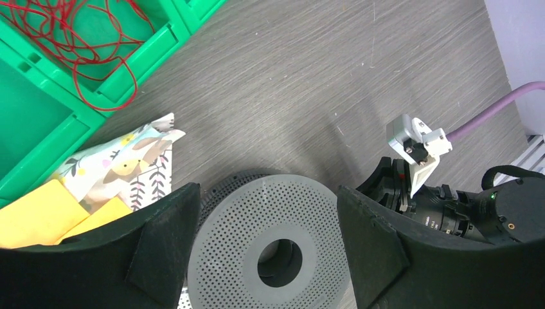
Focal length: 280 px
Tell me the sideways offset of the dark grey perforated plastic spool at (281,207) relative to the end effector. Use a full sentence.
The lateral shift required before the jaws line up with the dark grey perforated plastic spool at (281,207) is 12 mm right.
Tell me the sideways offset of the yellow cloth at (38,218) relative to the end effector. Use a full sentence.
The lateral shift required before the jaws line up with the yellow cloth at (38,218) is 209 mm left.
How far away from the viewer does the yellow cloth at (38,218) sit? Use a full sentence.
Judging by eye, the yellow cloth at (38,218) is 249 mm from the camera.
